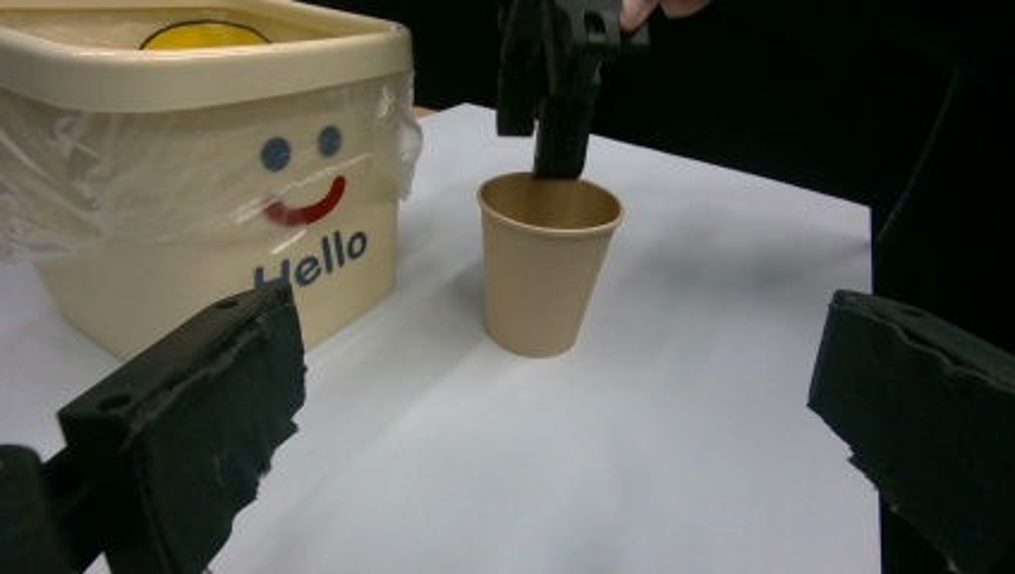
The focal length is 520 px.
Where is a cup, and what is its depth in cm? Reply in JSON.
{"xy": [530, 242], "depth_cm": 23.9}
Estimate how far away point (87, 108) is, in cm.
16.0
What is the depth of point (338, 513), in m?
0.196
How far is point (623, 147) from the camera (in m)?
0.620
